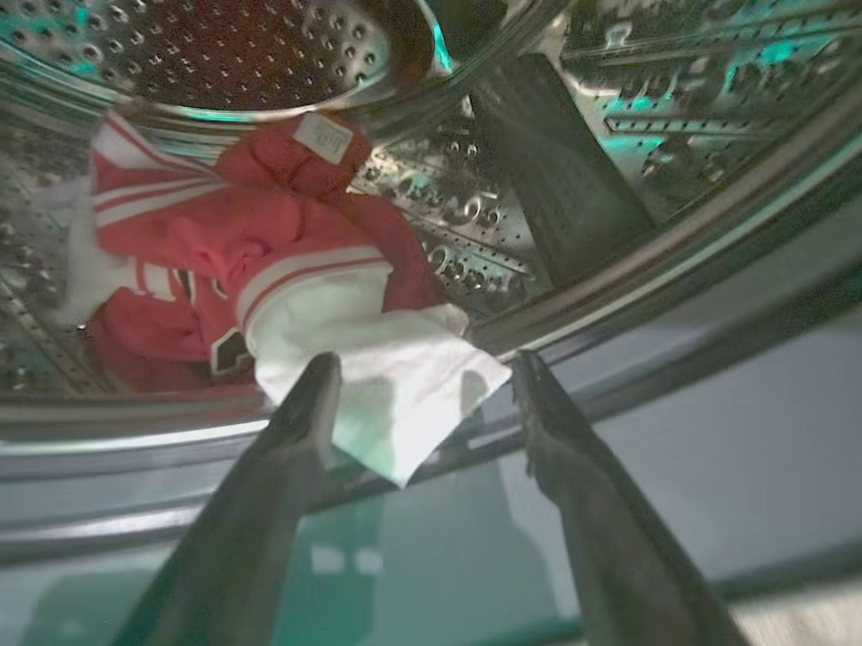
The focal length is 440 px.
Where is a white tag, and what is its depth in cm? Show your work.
Position in the image: (322, 133)
Edge pixels: (299, 124), (346, 149)
Span in the image = sqrt((346 - 299)**2 + (149 - 124)**2) = 53 px
Real span ~ 3.7 cm
Distance from the camera = focal length * real span / span in the image = 440 * 3.7 / 53 = 30.7 cm
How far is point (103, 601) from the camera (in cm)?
11.9
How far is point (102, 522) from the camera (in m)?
0.132
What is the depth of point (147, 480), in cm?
14.5
